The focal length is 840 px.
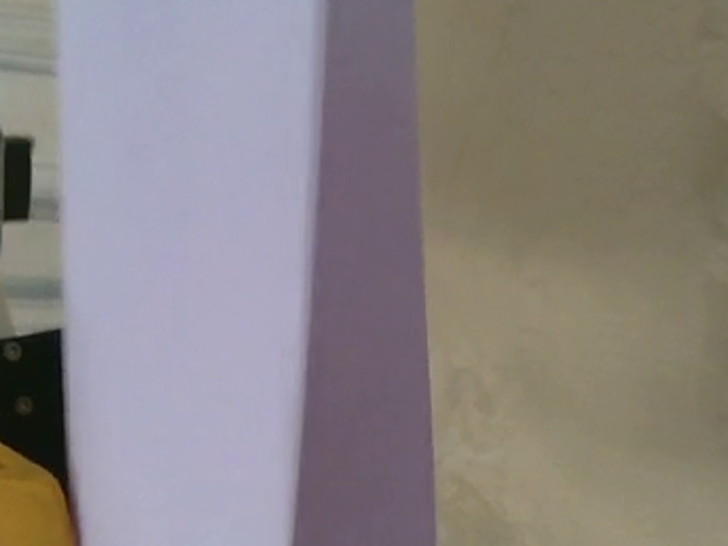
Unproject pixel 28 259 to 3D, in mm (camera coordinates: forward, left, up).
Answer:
(658, 273, 12)

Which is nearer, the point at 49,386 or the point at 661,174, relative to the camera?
the point at 49,386

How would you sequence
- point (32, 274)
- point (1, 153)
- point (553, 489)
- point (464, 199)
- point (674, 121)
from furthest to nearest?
point (32, 274) → point (464, 199) → point (553, 489) → point (674, 121) → point (1, 153)

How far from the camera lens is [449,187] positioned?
1.089ft

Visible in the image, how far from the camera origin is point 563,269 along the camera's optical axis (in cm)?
27.3

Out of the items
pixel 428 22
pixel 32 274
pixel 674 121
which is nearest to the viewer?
pixel 674 121

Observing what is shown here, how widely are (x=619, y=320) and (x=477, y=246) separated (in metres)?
0.076

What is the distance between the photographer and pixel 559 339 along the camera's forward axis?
27.4cm

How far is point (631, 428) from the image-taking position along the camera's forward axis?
24.5 cm

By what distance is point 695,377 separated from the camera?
22.6 centimetres

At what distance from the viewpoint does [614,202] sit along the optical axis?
0.255m

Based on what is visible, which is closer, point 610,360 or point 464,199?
point 610,360

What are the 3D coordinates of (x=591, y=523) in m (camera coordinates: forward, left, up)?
(0.256, -0.069, -0.077)

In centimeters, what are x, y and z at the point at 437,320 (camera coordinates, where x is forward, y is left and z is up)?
(33.9, -2.9, -1.9)

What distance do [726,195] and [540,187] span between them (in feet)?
0.238

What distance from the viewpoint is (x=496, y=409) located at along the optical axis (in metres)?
0.302

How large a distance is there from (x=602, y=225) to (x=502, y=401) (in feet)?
0.245

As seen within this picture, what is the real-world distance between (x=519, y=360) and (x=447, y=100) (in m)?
0.109

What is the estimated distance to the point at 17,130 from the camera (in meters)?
0.632

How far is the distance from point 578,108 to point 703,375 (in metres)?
0.092

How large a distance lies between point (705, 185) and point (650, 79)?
3.7 cm

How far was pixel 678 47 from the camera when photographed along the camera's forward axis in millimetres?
236
